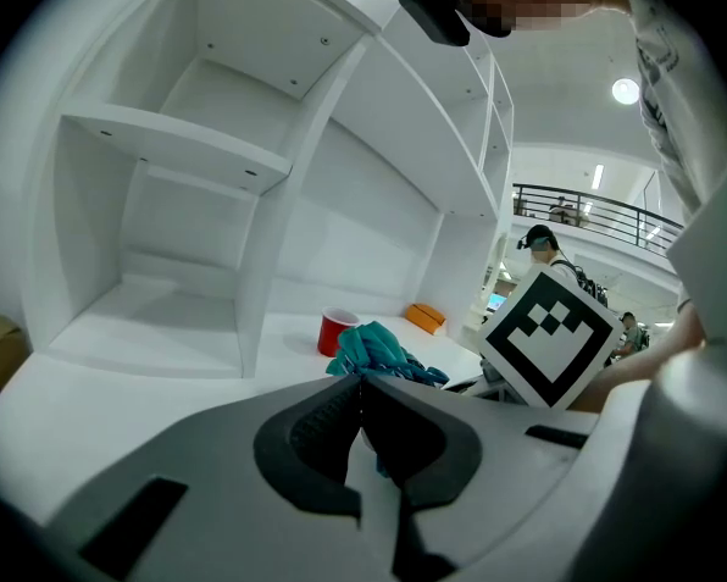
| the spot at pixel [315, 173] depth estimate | 39.6 cm. |
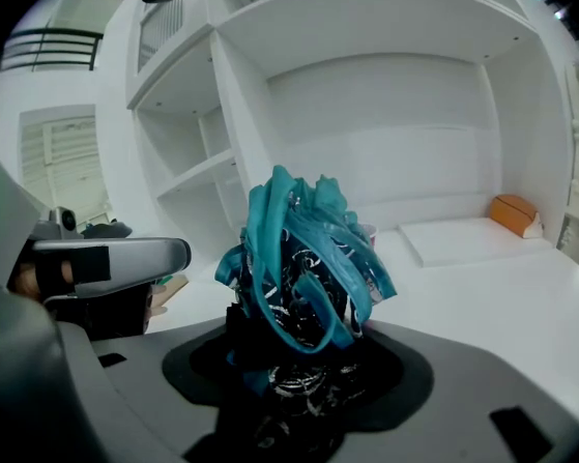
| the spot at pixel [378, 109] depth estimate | 32.2 cm. |
